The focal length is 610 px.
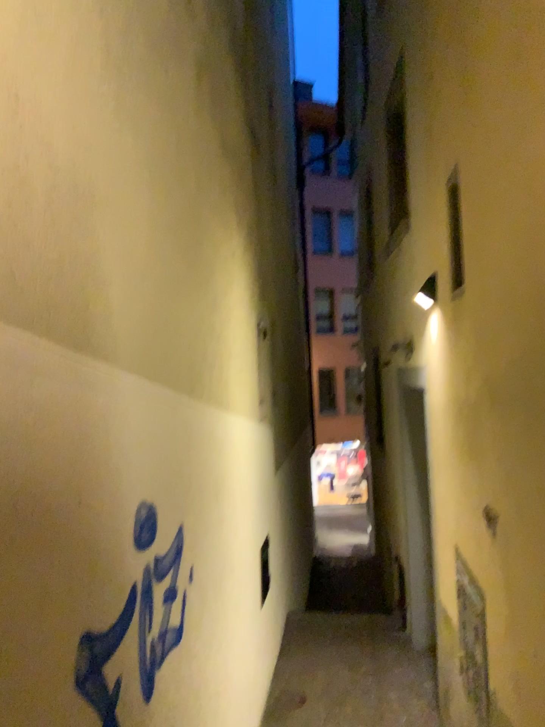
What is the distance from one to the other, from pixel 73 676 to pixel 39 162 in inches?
50.1

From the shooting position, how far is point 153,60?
2.43 meters

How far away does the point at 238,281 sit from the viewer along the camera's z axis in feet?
13.4

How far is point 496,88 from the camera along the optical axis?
7.66 ft

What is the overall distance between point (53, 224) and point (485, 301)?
1852 millimetres

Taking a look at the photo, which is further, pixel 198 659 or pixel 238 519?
pixel 238 519

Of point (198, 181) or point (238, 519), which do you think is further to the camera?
point (238, 519)

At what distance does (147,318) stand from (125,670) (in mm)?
1162

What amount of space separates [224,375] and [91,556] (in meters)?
2.00

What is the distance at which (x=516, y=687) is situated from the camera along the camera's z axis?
2199mm

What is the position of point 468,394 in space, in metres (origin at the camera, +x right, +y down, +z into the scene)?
(1.04, 0.21, 3.20)

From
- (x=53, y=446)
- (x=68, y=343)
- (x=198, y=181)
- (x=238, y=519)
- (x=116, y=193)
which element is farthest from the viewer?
(x=238, y=519)

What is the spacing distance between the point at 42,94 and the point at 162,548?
1572 mm

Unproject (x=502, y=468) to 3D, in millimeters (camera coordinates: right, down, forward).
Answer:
(902, 441, 2365)

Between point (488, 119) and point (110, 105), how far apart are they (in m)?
1.49

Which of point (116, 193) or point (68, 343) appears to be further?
point (116, 193)

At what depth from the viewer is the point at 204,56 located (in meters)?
3.37

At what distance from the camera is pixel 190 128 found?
3.00m

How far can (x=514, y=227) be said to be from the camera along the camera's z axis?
84.5 inches

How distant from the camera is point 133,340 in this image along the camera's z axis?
80.7 inches

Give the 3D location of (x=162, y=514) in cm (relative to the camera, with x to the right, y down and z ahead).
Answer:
(-42, 61, 234)

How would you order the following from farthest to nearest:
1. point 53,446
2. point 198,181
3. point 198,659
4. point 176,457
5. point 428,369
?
point 428,369 → point 198,181 → point 198,659 → point 176,457 → point 53,446

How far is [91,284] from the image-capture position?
1.71 meters
